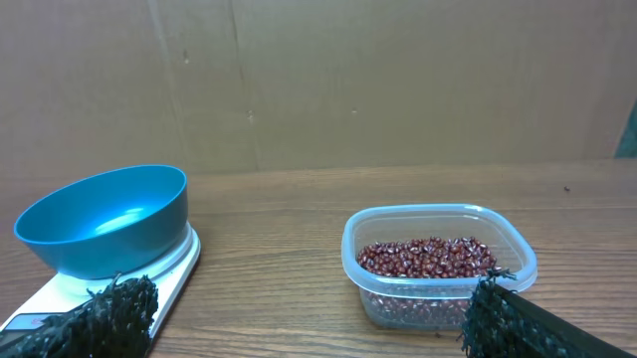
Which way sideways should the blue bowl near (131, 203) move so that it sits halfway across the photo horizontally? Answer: Right.
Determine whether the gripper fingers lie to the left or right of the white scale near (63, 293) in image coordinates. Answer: Right.
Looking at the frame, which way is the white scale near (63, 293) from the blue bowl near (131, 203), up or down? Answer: Down.
